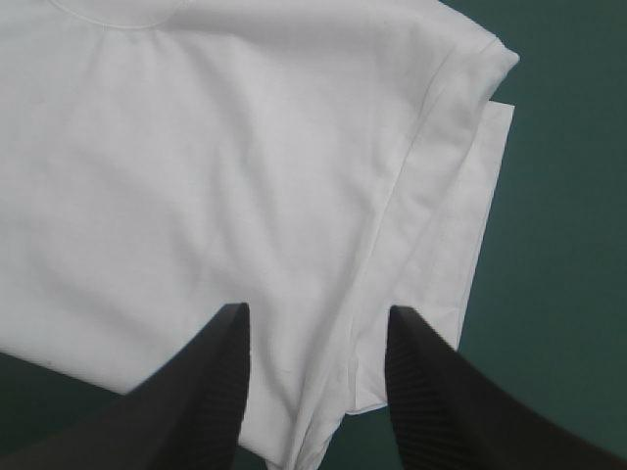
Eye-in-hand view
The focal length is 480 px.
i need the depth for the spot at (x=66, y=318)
About 0.302 m
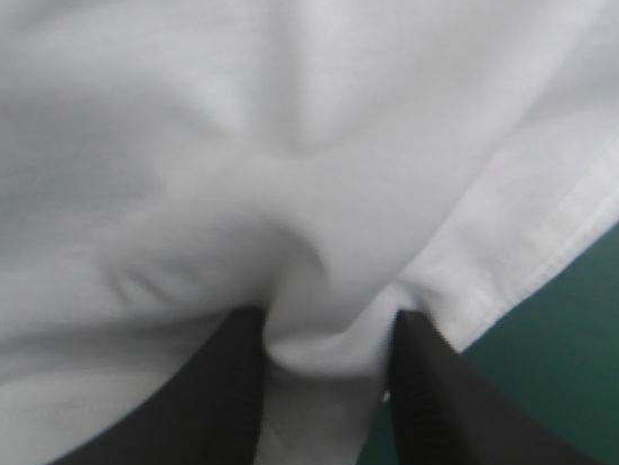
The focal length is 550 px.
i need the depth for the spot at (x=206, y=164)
About 0.106 m
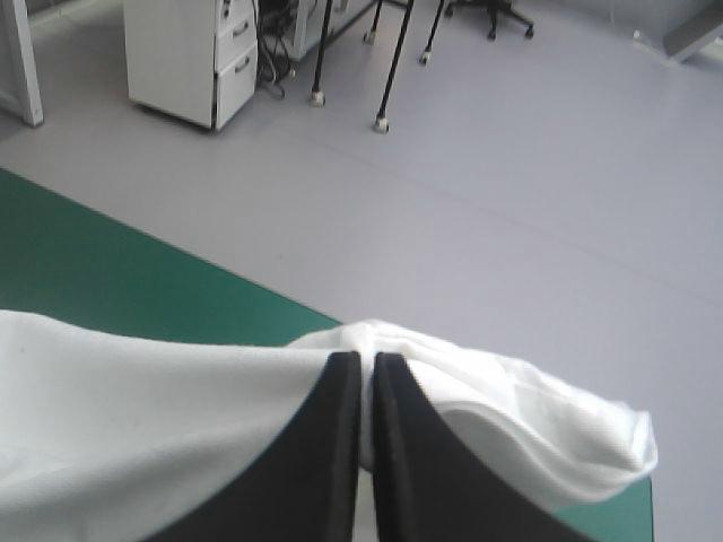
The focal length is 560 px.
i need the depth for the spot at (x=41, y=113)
About 2.129 m
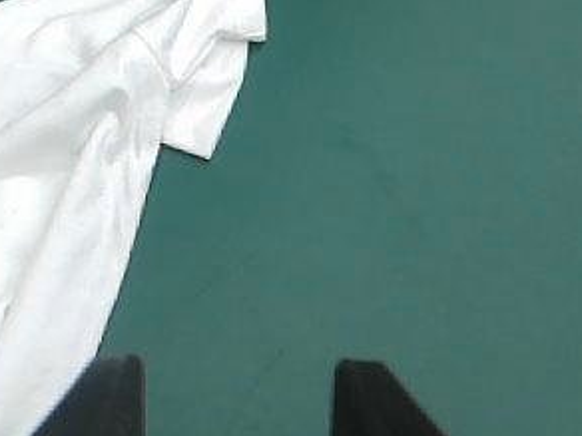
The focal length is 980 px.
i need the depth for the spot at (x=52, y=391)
About 0.410 m
